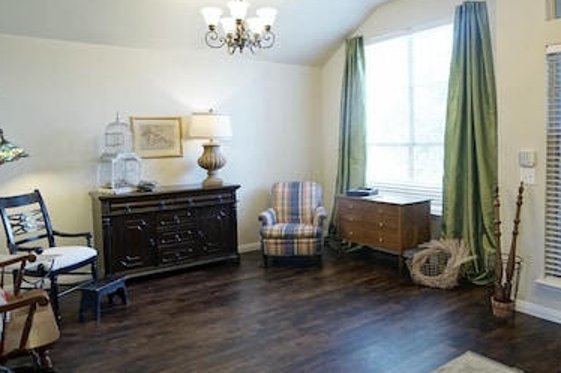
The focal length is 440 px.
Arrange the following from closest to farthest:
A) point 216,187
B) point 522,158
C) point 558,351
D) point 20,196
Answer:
point 558,351, point 522,158, point 20,196, point 216,187

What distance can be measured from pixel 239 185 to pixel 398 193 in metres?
1.91

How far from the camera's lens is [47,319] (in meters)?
2.78

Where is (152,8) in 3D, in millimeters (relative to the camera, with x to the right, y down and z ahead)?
(-1239, -1779, 4529)

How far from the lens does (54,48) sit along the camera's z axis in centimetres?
465

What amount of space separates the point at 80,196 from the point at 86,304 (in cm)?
138

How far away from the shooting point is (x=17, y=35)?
4.47m

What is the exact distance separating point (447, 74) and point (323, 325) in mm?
2903

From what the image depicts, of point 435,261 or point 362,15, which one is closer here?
point 435,261

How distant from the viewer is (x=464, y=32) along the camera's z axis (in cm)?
406

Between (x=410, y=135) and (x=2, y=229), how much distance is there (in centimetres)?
423

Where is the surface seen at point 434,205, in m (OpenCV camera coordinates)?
(1.73, 0.21, 4.75)

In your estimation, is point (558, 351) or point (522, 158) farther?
point (522, 158)

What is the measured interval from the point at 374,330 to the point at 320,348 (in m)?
0.48

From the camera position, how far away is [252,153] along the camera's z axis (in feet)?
19.2

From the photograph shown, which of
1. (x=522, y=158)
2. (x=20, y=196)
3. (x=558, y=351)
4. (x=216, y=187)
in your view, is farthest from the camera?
(x=216, y=187)

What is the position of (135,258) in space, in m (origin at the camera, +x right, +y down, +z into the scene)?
(-1.40, 0.71, 4.70)

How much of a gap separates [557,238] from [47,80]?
15.9ft

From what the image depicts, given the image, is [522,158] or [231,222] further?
[231,222]

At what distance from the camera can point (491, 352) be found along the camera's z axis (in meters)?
2.81

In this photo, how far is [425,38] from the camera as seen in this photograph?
4.72 m

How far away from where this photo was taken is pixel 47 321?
2753 mm

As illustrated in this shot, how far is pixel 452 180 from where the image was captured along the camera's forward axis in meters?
4.32
